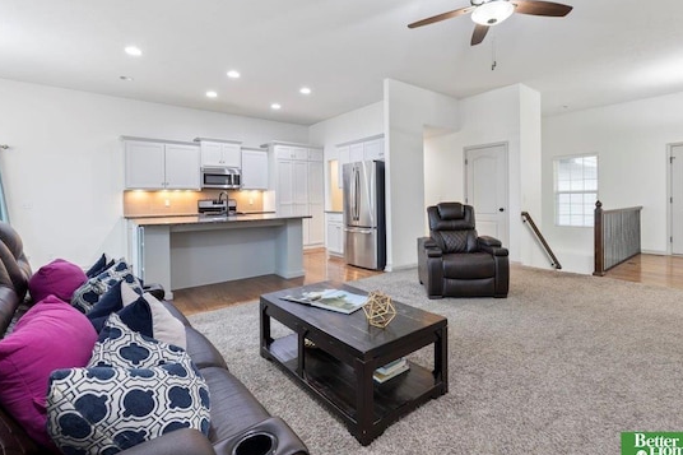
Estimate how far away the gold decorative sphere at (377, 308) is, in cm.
199.0
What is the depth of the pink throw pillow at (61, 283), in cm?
186.1
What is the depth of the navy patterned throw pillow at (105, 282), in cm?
173.7
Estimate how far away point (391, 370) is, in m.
2.05
